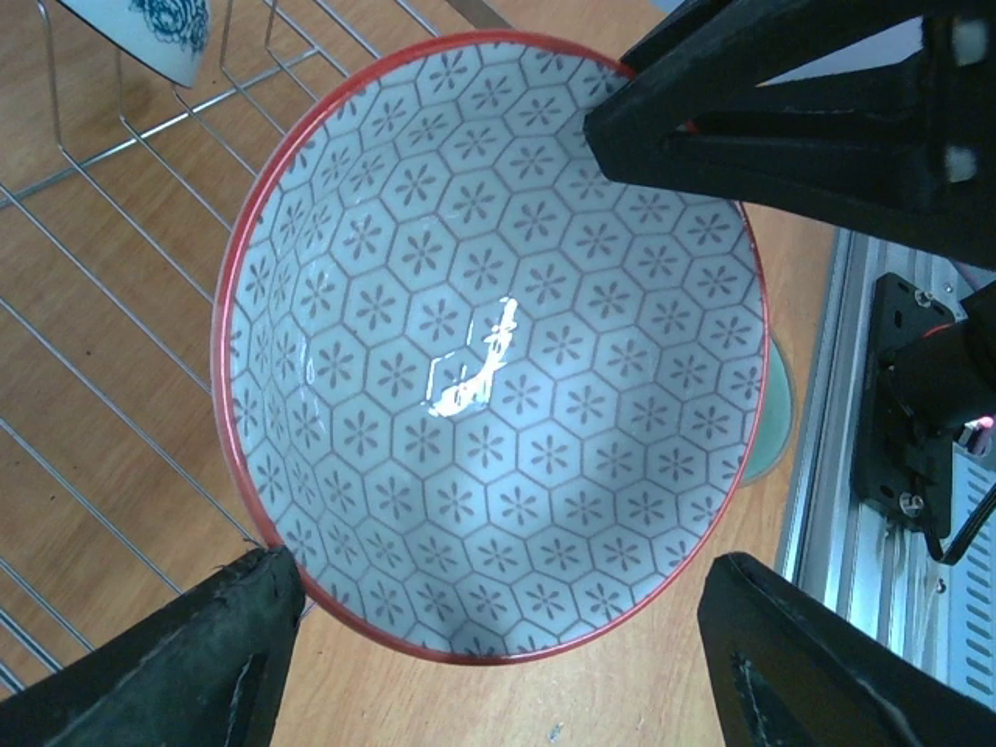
Q: Should the end effector go left or right so it's aligned with the dish rack at [285, 50]?
A: Left, I think.
Q: Tell the distance of the fingers tips to the bowl at [489, 354].
A: 6.2 cm, roughly.
Q: camera view, up or down, to get the fingers pointed at the dish rack at [285, 50]
A: I'd say up.
